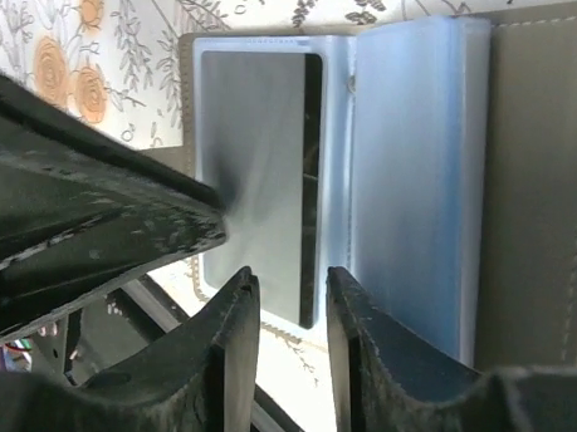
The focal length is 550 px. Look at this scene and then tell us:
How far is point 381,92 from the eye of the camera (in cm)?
13.2

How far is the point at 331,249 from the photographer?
16.2 centimetres

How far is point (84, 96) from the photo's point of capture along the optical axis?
263 mm

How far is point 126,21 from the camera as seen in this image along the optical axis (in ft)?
0.749

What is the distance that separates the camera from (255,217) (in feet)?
0.592

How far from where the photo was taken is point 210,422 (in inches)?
2.95

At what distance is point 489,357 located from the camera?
13.1 cm

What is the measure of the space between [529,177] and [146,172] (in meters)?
0.106

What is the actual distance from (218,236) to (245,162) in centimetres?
2.6

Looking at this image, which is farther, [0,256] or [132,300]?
[132,300]

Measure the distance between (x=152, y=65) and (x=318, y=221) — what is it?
107 millimetres

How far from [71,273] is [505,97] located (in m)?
0.130

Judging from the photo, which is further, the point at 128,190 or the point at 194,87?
the point at 194,87

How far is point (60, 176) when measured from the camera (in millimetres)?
145

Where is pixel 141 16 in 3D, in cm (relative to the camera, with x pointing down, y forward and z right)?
(-8.1, 22.0, -6.0)

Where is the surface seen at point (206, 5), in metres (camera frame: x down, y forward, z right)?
(-0.075, 0.193, -0.029)

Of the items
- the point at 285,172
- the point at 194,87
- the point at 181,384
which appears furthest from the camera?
the point at 194,87

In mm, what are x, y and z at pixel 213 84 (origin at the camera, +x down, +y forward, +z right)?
(-44, 183, -25)

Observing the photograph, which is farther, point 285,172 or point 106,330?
point 106,330

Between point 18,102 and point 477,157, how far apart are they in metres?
0.124

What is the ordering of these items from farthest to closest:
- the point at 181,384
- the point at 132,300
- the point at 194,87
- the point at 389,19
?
the point at 132,300
the point at 194,87
the point at 389,19
the point at 181,384

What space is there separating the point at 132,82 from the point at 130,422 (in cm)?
21.1

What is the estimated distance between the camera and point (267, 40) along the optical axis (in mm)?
163
